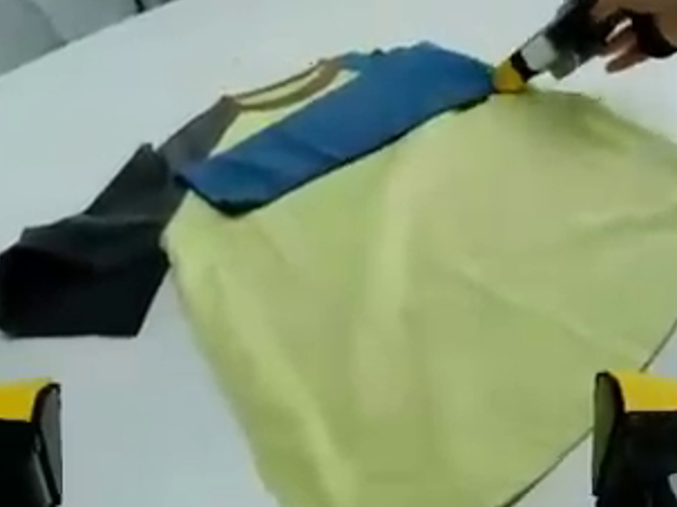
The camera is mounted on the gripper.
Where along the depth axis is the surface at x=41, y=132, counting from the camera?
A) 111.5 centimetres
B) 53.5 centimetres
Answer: B
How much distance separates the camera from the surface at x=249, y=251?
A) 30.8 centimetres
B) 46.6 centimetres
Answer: A
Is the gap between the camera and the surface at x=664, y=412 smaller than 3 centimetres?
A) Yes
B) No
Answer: B
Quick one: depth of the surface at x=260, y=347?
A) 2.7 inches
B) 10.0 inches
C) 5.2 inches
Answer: B
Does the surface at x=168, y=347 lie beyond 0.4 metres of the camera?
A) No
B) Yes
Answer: A
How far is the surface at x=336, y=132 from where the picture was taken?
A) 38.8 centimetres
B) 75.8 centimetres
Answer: A
